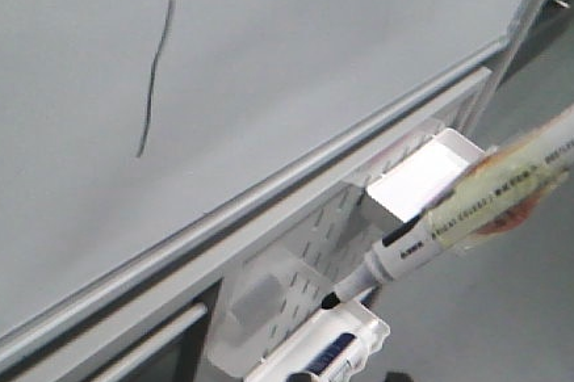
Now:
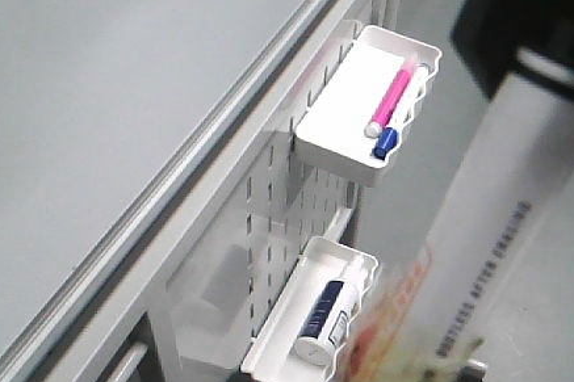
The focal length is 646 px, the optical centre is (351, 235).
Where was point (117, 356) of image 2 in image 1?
[181, 310]
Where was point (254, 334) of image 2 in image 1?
[265, 355]
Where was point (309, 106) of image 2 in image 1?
[383, 173]
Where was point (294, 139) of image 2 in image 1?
[363, 195]
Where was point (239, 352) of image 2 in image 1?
[247, 366]
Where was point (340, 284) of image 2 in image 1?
[352, 337]
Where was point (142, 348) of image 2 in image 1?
[201, 311]
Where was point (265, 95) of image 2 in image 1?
[360, 148]
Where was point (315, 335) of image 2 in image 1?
[319, 373]
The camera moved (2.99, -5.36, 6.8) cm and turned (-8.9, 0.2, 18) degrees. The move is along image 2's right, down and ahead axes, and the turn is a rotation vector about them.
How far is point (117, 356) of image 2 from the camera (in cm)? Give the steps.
Same point in image 1: (181, 310)
Lens distortion: small
With the camera's turn undone = (181, 310) rotated by (8.9, -0.2, -18) degrees = (196, 260)
Parallax in y = 260 - 356 = -96 px
Pixels from centre = 260 - 235 = 25 px
Depth = (focal length * move down - pixels from centre * move ahead) / parallax = (646 * (-5.36) - 25 * 6.8) / (-96) = (-3462.56 - 170) / (-96) = -3632.56 / (-96) = 37.8 cm
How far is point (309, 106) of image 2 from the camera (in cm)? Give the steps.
Same point in image 1: (383, 173)
Lens distortion: small
With the camera's turn undone = (383, 173) rotated by (8.9, -0.2, -18) degrees = (344, 64)
Parallax in y = 64 - 106 = -42 px
Pixels from centre = 64 - 235 = -171 px
Depth = (focal length * move down - pixels from centre * move ahead) / parallax = (646 * (-5.36) - (-171) * 6.8) / (-42) = (-3462.56 - (-1162.8)) / (-42) = -2299.76 / (-42) = 54.8 cm
